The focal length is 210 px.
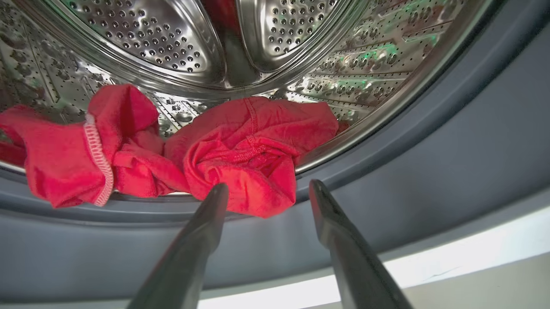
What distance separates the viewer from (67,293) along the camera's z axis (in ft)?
0.39

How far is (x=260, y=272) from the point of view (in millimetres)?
151

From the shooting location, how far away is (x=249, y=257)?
0.16 metres

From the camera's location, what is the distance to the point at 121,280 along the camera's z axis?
13.5 centimetres

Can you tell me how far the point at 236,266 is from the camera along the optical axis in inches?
6.12
